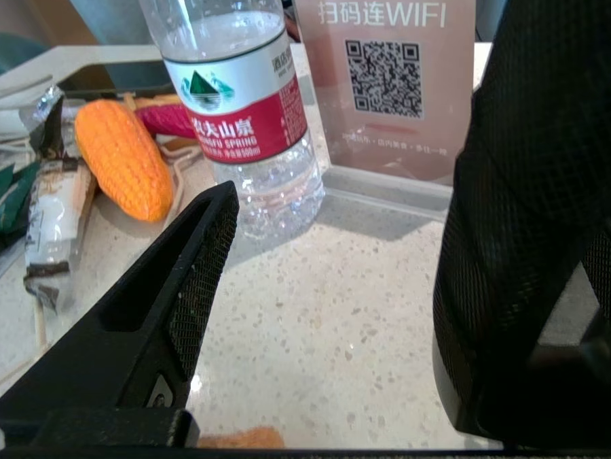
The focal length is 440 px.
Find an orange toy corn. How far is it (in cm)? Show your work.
Location: (117, 145)
Opposite edges: (96, 177), (155, 144)
Size in pixels = √((155 - 96)² + (177 - 144)²) = 68 px
Physical size ≈ 4.5 cm
Depth = focal length · physical size / size in pixels = 440 · 4.5 / 68 = 29.1 cm
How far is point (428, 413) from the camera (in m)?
0.19
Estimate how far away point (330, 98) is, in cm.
27.5
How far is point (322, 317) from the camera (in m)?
0.23
